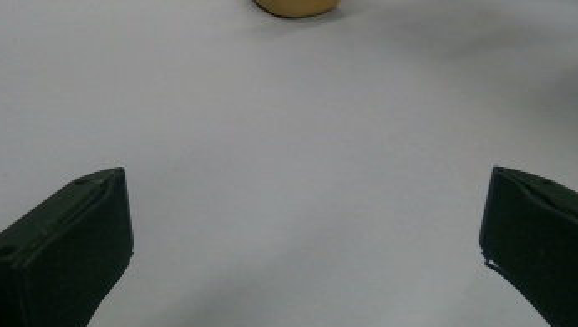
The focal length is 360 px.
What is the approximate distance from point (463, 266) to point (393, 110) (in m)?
0.11

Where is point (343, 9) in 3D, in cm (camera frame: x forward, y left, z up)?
(32.7, -4.8, 13.9)

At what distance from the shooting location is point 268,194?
17.2 cm

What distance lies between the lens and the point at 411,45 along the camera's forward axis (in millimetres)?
300

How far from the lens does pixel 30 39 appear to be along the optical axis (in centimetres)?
22.2

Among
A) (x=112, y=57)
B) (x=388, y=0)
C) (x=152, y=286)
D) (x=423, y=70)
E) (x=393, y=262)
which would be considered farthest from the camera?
(x=388, y=0)

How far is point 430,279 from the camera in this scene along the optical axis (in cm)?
15.6

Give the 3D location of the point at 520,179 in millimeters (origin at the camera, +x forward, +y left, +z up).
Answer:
(83, -51, -3)

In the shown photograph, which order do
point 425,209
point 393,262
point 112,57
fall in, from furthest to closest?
point 112,57, point 425,209, point 393,262

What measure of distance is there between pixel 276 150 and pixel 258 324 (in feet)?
0.29

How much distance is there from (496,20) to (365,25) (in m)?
0.15

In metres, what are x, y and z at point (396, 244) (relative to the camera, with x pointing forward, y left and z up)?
(0.165, -0.048, -0.036)

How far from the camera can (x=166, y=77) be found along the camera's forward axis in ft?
0.72

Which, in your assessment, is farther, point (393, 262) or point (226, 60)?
point (226, 60)

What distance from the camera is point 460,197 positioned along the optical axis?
192 mm

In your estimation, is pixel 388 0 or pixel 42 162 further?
pixel 388 0

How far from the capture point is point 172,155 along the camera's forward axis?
0.581ft

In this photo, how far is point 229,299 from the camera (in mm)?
134

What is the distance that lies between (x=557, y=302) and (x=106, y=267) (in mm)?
92

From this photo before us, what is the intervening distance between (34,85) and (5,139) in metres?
0.04

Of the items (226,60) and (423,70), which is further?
(423,70)

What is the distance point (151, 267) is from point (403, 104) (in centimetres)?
18.3

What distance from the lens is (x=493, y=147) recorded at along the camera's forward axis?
0.23 meters
